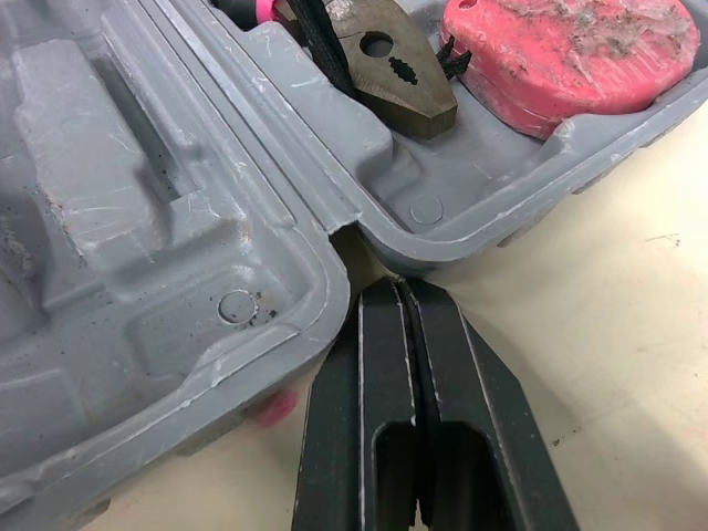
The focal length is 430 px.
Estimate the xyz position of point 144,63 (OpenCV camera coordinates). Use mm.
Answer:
(-52, -50, 106)

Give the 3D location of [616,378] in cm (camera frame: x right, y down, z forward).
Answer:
(5.7, 2.5, 9.4)

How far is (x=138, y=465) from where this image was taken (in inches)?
2.47

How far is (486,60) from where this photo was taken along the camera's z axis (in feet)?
0.34

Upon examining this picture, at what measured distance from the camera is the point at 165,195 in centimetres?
9.7

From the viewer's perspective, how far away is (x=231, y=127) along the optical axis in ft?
0.31

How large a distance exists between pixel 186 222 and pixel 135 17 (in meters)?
0.06

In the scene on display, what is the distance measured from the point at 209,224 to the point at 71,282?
30 mm

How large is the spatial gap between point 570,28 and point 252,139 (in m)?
0.08

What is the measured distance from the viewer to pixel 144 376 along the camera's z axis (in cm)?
8.4

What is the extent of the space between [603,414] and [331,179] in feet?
0.25

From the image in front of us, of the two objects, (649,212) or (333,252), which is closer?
(333,252)

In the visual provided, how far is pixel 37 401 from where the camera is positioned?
0.08m

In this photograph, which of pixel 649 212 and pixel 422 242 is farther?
pixel 649 212

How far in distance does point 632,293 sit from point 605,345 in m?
0.02

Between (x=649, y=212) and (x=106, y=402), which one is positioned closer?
(x=106, y=402)

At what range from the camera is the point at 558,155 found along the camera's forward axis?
0.09m

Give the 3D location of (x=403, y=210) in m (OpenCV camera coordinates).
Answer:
(0.011, -0.013, 0.101)

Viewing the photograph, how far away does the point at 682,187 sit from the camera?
0.388 feet

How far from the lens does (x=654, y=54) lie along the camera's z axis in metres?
0.10

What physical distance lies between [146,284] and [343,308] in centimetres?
4.4
